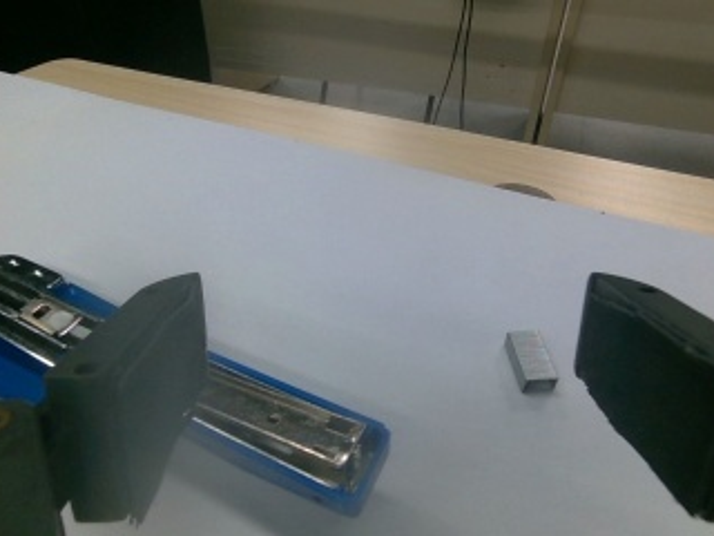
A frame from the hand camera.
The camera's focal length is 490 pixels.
[request] Compared with point (608, 81), is point (458, 510) farther from the camera? Return JSON.
[reply] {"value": false}
[request] Estimate depth: point (619, 70). Report lengths in meters. Return JSON.
[reply] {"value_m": 1.195}
[request] For this image, is point (121, 367) less than 0.033 m away from the camera? Return JSON.
[reply] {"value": false}
[request] Estimate the camera's range to point (213, 394). Report lengths in meters. Return JSON.
[reply] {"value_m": 0.148}
